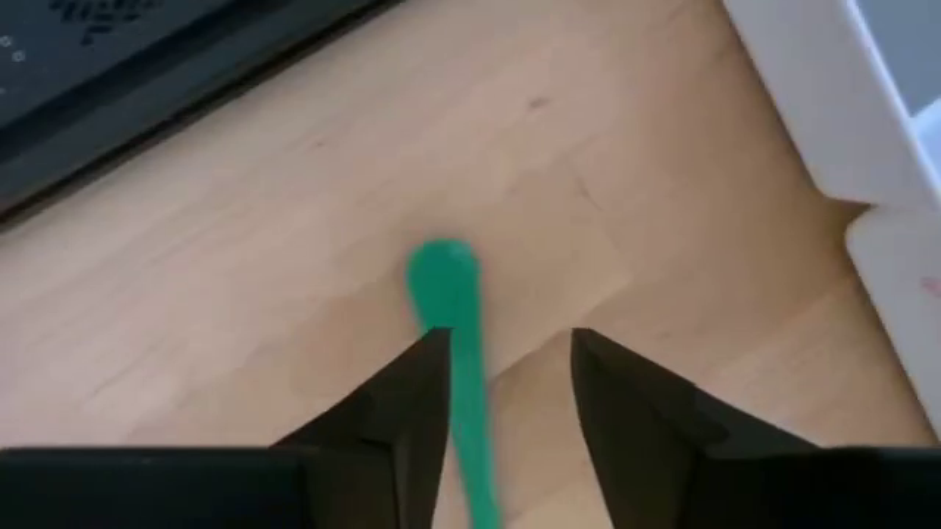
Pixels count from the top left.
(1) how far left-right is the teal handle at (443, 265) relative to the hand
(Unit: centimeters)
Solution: left 2.0 cm
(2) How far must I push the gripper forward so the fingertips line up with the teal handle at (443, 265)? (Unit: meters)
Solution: 0.039 m
